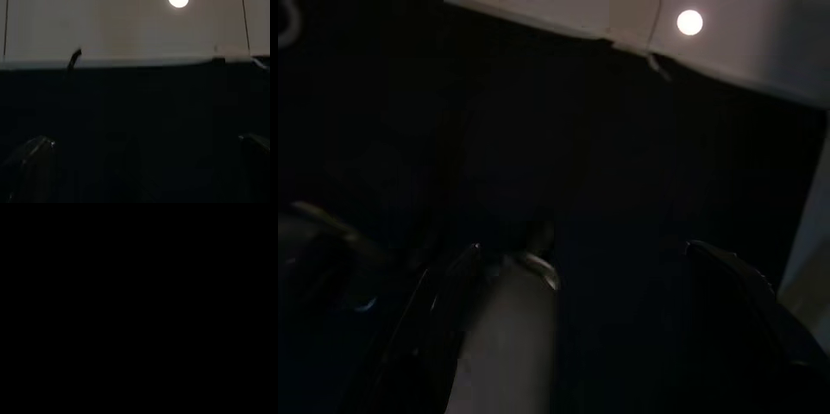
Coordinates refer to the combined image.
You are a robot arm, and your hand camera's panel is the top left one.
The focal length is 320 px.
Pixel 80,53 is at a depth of 65.0 centimetres.
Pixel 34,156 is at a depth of 8.6 centimetres.
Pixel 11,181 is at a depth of 7.8 centimetres.
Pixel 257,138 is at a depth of 10.9 centimetres.
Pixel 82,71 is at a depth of 65.1 centimetres.
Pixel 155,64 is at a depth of 67.0 centimetres.
